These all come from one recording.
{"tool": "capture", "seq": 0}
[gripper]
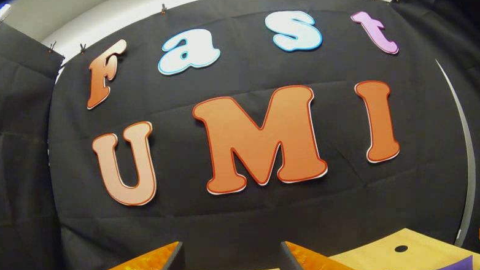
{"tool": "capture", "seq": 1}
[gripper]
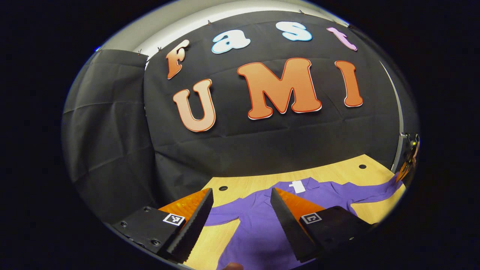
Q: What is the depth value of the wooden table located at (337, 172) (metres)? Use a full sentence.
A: The wooden table located at (337, 172) is at a depth of 0.477 m.
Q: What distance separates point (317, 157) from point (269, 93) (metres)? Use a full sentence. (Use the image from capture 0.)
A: The Euclidean distance from point (317, 157) to point (269, 93) measures 0.270 m.
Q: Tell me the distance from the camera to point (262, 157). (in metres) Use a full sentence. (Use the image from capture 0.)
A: Point (262, 157) is at a depth of 0.586 m.
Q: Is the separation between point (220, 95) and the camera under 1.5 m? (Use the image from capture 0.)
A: Yep
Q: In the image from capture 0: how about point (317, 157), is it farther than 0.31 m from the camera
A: Yep
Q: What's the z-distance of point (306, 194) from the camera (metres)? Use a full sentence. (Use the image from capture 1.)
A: The distance between the camera and point (306, 194) comes out to 0.420 m.
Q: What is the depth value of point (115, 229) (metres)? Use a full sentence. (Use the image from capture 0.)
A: The camera sees point (115, 229) at a depth of 0.613 m.
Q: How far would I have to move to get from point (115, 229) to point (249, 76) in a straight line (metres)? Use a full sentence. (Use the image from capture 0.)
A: A straight line from point (115, 229) to point (249, 76) would be 0.858 m long.
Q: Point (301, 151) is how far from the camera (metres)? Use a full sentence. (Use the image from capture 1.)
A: The distance between the camera and point (301, 151) comes out to 0.628 m.
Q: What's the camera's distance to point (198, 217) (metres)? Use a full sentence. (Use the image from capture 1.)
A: From where the picture was taken, point (198, 217) is about 0.083 m away.
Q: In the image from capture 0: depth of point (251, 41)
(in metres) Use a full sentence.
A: The distance between the lens and point (251, 41) is 0.634 m.
